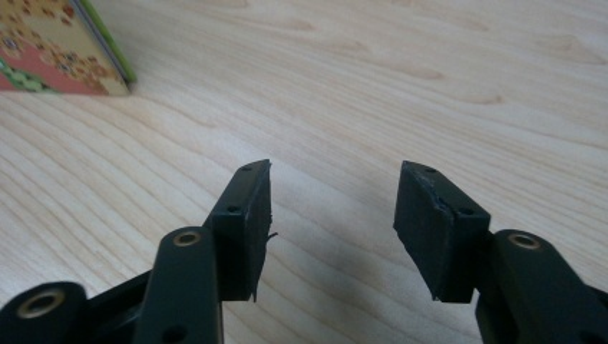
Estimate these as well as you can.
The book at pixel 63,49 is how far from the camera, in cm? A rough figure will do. Approximately 14 centimetres.
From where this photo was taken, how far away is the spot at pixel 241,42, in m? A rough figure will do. The camera is 0.19 metres from the spot at pixel 241,42.
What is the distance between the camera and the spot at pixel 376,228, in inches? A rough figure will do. 5 inches or so.
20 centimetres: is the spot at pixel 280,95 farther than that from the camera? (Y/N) N
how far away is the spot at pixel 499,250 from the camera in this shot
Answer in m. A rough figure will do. 0.06 metres.
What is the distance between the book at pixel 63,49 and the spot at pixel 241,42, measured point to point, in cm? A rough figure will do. Approximately 9 centimetres.
